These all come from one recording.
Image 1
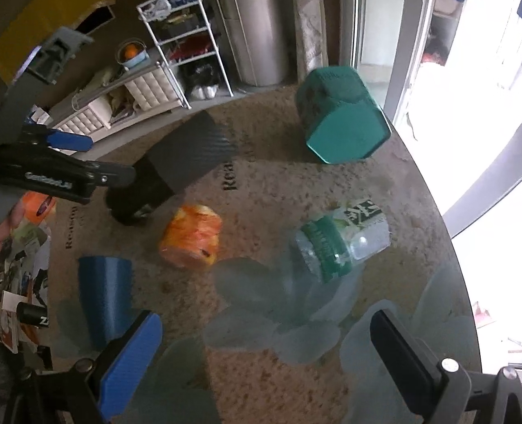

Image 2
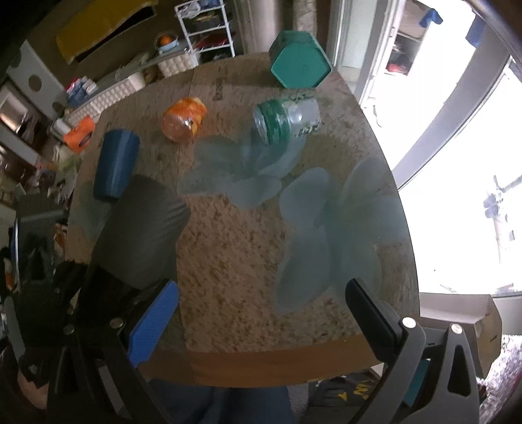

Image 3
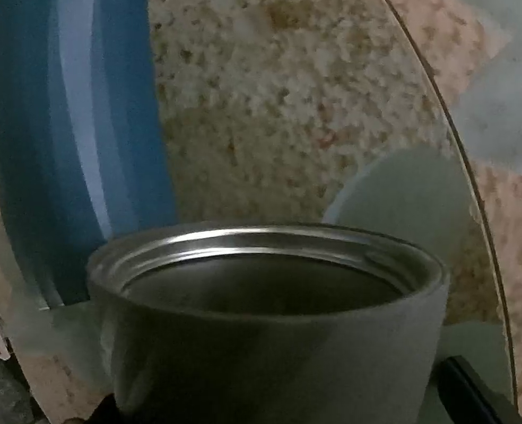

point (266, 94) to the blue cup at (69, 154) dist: 6.9cm.
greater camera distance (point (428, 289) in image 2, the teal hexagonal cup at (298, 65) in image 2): Point (428, 289) in image 2.
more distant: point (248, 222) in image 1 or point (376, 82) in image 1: Point (376, 82) in image 1.
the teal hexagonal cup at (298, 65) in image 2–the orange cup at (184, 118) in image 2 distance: 20.9cm.
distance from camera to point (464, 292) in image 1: 21.6cm.
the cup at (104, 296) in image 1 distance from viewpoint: 23.7cm.
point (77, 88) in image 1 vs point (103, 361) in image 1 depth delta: 121.0cm.
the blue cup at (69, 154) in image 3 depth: 7.9cm.
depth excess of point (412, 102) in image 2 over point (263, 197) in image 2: 88.5cm.
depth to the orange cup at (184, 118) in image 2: 24.4cm.
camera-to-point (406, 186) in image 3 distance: 9.8cm.
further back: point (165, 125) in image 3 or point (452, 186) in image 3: Point (165, 125) in image 3.
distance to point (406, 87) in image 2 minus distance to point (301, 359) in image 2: 90.5cm.
